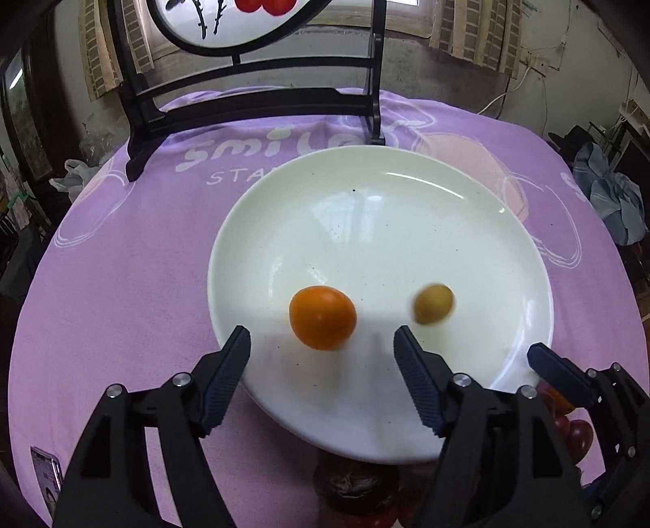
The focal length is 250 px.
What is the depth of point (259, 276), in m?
0.17
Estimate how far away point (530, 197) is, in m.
0.23
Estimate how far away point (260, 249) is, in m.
0.18
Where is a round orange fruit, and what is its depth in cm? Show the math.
Position in the image: (321, 312)
Endpoints: (289, 318), (356, 318)
Apparent size = 356 - 289 = 67 px
True size ≈ 3.6 cm
Depth = focal length · true size / apparent size = 250 · 3.6 / 67 = 13.4 cm
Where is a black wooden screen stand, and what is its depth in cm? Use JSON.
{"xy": [152, 125], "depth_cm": 27.4}
